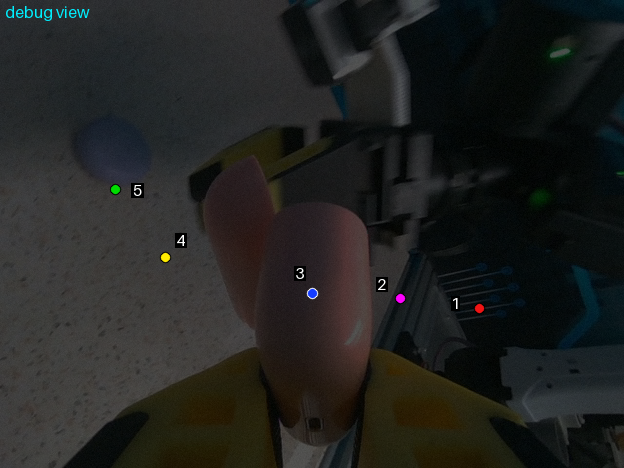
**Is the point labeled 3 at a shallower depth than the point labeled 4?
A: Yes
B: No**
A

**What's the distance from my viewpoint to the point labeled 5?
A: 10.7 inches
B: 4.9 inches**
A

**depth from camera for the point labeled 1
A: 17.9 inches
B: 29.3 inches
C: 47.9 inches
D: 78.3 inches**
B

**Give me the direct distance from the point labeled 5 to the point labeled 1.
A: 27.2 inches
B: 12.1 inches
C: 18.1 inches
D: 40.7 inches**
A

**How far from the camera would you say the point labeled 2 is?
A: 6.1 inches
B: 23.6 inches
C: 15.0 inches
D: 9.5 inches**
B

